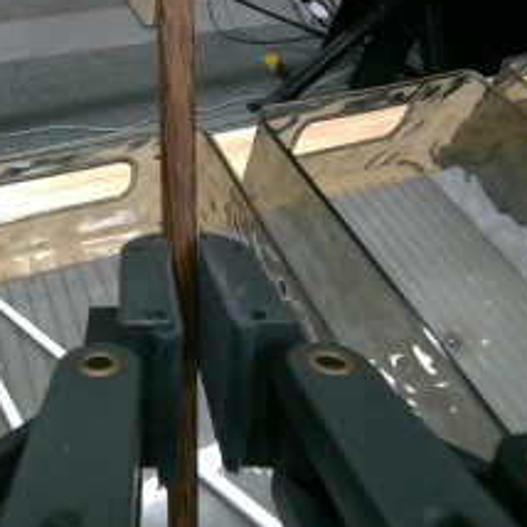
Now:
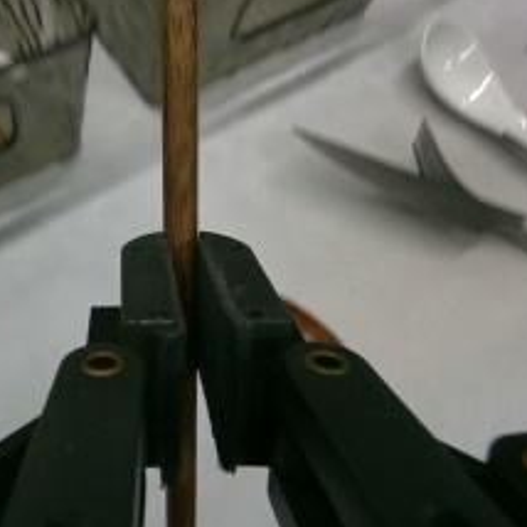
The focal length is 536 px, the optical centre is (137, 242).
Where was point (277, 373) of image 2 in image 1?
on the gripper
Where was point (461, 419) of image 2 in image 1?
out of view
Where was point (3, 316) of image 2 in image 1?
out of view
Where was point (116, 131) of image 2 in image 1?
out of view
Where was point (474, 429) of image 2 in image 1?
out of view
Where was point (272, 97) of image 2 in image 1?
out of view
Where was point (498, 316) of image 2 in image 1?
out of view
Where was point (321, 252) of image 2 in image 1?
out of view
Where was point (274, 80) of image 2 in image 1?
out of view
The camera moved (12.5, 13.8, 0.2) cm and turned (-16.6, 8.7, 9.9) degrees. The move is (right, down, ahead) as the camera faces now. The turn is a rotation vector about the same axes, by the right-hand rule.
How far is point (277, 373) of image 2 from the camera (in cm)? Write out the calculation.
Match in image 1: it moves with the camera, so can't triangulate
Estimated depth ≈ 7.2 cm
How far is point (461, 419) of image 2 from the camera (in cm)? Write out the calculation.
Match in image 1: out of view, so can't triangulate
Estimated depth ≈ 21.9 cm
